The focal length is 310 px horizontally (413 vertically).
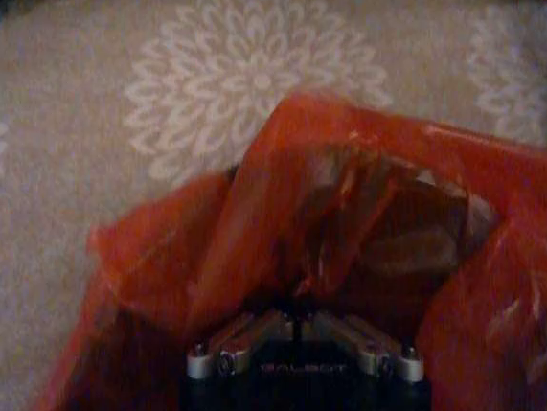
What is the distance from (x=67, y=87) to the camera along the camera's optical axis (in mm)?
513

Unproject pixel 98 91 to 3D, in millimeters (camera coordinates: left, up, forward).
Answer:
(287, 140, 513)

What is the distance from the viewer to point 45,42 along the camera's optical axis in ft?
1.817

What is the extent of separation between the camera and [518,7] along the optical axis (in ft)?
2.183

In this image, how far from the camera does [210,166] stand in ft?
1.529

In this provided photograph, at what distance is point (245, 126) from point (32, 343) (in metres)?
0.342

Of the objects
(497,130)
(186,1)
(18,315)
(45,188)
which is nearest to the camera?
(18,315)

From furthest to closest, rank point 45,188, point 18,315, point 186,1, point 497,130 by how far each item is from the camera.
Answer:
1. point 186,1
2. point 497,130
3. point 45,188
4. point 18,315

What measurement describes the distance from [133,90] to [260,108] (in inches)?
8.31

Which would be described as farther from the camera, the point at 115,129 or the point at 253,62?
the point at 253,62

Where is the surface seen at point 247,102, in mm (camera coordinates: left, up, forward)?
(42, 128, 520)

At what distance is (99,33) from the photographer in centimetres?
57.0

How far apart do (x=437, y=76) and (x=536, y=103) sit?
17.8 centimetres

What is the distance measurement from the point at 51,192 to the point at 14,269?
88 millimetres

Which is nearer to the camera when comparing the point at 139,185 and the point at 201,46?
the point at 139,185

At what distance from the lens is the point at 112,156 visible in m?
0.463

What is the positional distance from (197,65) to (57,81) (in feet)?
0.747

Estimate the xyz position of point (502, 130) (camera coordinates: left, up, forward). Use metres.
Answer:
(-0.391, 0.096, 0.521)

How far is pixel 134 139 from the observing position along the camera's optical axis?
1.568 feet

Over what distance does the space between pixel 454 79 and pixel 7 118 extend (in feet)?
2.463

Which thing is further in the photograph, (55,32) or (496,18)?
(496,18)

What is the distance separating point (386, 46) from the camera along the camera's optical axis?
23.43 inches

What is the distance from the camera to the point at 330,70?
56.1cm
